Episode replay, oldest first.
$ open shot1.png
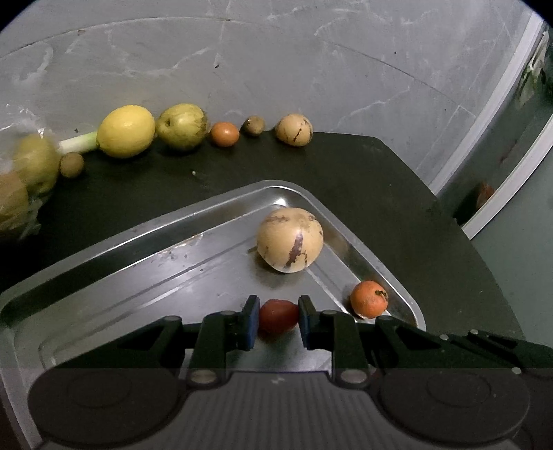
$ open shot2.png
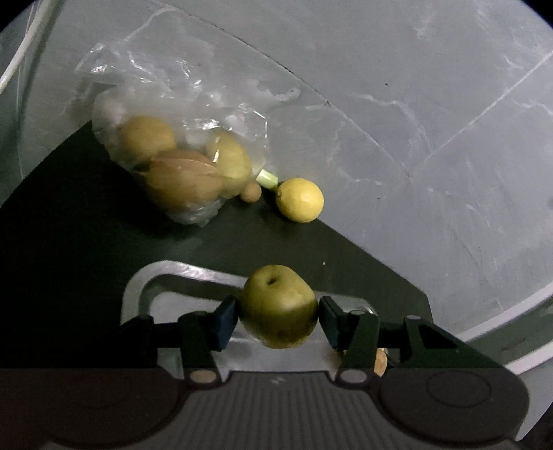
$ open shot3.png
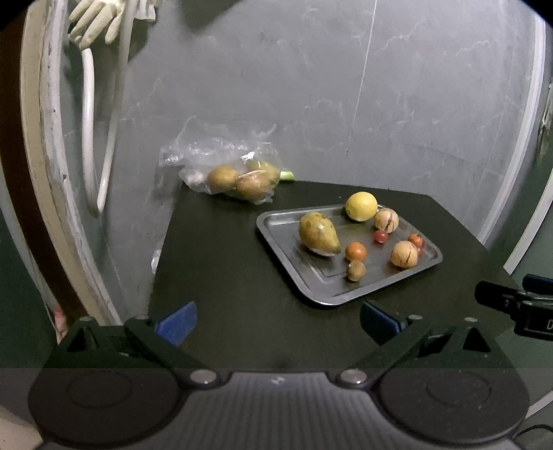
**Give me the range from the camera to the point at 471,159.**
About 63.9 centimeters

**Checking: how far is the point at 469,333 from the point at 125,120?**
About 60.0 centimeters

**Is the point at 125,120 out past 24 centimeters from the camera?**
Yes

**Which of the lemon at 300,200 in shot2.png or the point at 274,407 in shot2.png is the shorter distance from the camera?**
The point at 274,407 in shot2.png

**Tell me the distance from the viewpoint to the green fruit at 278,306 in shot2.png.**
About 12.7 centimeters

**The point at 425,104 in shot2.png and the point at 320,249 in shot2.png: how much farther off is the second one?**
About 10.6 centimeters

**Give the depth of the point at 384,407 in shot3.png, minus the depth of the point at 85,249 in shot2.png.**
-12.1 centimeters

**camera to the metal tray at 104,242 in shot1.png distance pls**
About 15.4 centimeters

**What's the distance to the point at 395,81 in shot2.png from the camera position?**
About 23.8 centimeters

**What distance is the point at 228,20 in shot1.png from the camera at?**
About 19.0 centimeters

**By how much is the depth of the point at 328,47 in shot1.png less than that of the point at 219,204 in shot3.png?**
19.9 centimeters

